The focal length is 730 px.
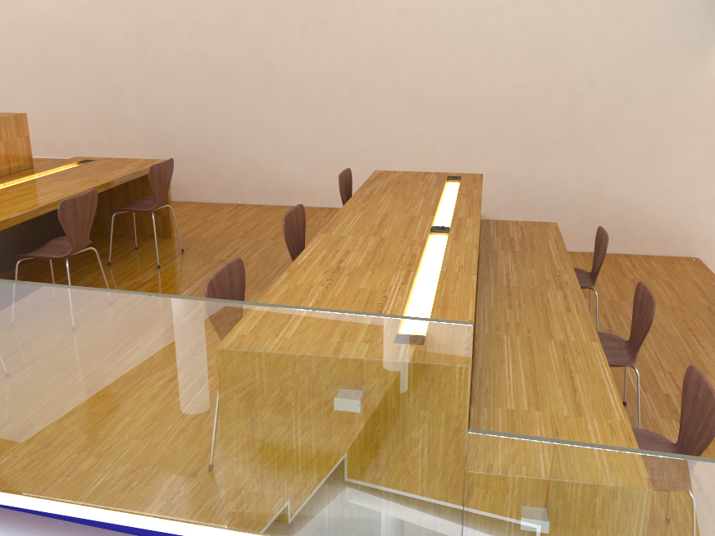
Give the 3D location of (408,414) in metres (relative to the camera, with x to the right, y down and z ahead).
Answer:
(0.14, 0.41, 2.03)

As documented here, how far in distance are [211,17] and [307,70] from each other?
969 mm

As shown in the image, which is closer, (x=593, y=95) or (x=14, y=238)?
(x=14, y=238)

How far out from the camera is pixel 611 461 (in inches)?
75.4

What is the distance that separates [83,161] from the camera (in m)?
5.52

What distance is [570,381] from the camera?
2657mm

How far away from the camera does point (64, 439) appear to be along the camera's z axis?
2.37 metres

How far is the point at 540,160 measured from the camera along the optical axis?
634 cm

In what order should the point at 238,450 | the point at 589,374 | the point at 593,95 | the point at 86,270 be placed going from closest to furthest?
the point at 238,450
the point at 589,374
the point at 86,270
the point at 593,95

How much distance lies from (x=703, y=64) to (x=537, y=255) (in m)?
2.89

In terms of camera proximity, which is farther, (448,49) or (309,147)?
(309,147)

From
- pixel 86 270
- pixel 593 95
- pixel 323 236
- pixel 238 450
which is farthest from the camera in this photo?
pixel 593 95

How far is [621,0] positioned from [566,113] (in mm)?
968

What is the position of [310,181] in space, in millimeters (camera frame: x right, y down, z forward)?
(-435, -800, 6755)

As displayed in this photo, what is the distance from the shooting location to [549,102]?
618cm

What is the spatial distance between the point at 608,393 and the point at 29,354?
1951 mm

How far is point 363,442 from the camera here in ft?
6.86

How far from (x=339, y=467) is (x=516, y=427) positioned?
0.61 meters

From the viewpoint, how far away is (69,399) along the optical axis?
7.59 feet

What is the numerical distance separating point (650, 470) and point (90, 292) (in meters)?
1.66

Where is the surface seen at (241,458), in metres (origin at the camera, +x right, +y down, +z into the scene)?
(-0.35, 0.58, 2.21)

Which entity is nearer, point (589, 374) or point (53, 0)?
point (589, 374)

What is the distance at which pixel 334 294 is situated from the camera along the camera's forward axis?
2.64 meters
